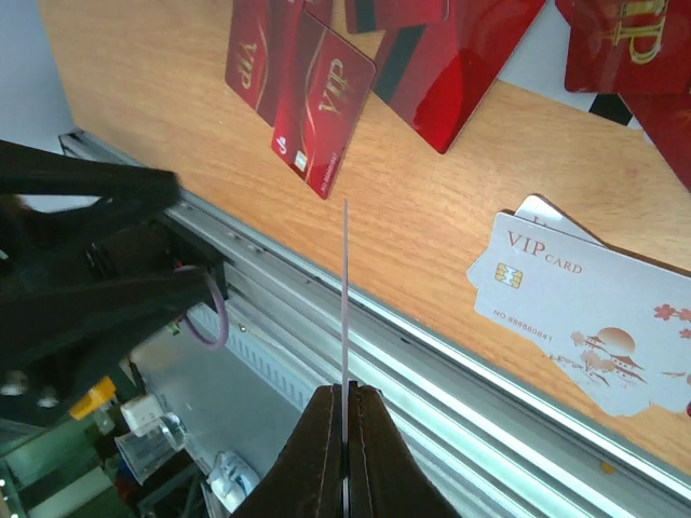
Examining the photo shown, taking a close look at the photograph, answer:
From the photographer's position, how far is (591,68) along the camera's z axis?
0.13m

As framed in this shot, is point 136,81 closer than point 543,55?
No

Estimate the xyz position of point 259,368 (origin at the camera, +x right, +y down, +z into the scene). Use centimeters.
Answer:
(-7.9, 10.8, 40.7)

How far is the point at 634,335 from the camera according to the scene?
156 millimetres

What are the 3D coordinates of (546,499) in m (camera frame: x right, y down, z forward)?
(0.105, 0.125, 0.217)

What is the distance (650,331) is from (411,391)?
0.466 feet

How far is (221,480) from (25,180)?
51.2 cm

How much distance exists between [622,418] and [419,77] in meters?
0.17

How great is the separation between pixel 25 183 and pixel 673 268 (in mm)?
220

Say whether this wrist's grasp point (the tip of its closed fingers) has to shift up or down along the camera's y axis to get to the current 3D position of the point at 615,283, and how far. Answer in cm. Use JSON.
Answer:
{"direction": "up", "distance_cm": 2.4}

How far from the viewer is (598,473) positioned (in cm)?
19.8

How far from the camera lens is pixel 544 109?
148 mm

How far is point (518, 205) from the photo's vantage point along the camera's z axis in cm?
16.9

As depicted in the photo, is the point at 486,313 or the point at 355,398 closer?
the point at 355,398

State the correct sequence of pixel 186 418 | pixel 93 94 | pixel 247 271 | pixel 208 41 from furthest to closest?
1. pixel 186 418
2. pixel 93 94
3. pixel 247 271
4. pixel 208 41

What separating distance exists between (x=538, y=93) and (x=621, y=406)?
12.9 centimetres

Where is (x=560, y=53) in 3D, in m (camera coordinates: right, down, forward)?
(0.072, -0.067, 0.138)

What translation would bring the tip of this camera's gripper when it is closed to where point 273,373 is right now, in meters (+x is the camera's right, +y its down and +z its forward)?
(-0.063, 0.074, 0.293)

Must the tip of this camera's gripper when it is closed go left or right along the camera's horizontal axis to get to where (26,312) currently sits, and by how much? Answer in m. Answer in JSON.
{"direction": "left", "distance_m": 0.089}

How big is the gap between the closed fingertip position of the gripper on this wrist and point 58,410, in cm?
11.4

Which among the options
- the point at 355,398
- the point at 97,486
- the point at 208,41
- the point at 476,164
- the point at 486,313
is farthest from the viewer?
the point at 97,486

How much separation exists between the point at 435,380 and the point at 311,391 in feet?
0.45

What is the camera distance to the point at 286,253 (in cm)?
31.2

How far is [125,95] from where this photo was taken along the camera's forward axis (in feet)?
1.30

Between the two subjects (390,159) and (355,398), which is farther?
(390,159)

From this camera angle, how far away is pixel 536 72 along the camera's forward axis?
5.73 inches

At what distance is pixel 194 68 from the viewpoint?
0.970 ft
